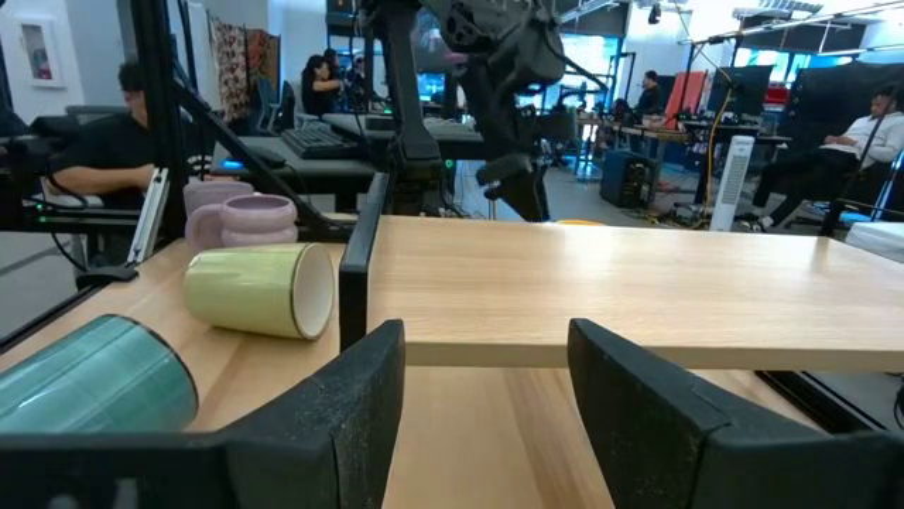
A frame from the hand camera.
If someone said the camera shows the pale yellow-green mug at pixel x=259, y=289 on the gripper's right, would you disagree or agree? disagree
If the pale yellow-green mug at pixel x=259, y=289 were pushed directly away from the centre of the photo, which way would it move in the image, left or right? left
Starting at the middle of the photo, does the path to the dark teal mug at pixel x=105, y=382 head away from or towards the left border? towards
